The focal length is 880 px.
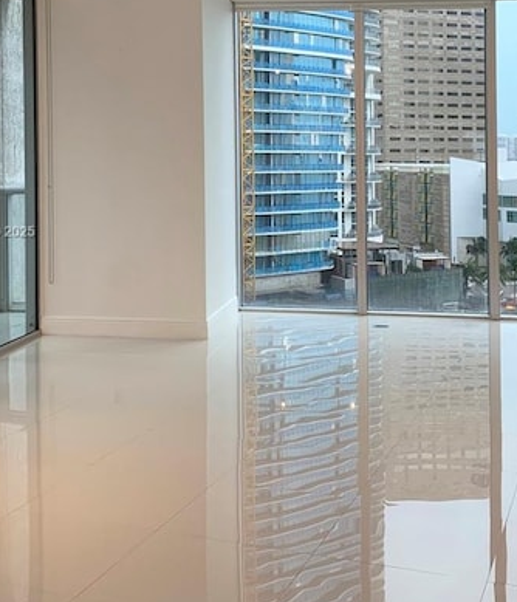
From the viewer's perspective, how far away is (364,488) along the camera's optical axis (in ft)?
11.5

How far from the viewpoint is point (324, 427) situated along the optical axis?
434 cm

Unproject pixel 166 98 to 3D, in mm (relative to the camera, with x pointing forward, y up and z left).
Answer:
(6433, 1482, 670)

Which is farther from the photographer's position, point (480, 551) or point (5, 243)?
point (5, 243)

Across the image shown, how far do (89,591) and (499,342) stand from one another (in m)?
4.27

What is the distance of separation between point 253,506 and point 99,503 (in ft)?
1.89

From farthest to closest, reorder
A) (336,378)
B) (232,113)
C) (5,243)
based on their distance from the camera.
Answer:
1. (232,113)
2. (5,243)
3. (336,378)

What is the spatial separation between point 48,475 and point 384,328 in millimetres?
3699

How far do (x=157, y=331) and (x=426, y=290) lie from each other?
92.4 inches

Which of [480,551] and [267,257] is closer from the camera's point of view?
[480,551]

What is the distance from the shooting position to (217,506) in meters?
3.38

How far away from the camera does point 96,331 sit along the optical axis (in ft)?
22.1

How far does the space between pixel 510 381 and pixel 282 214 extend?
3066 mm

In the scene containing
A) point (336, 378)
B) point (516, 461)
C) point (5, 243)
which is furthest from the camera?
point (5, 243)

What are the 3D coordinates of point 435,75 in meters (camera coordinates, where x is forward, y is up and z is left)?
(7.24, 1.90, -1.49)

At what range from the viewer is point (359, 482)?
11.8 feet

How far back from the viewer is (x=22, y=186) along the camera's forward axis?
6.48m

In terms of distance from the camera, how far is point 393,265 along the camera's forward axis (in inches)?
297

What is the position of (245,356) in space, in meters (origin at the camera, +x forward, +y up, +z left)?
(5.97, -0.37, 0.08)

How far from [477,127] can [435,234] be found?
37.9 inches

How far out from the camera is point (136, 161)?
257 inches

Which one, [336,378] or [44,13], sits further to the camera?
[44,13]

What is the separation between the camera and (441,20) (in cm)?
717
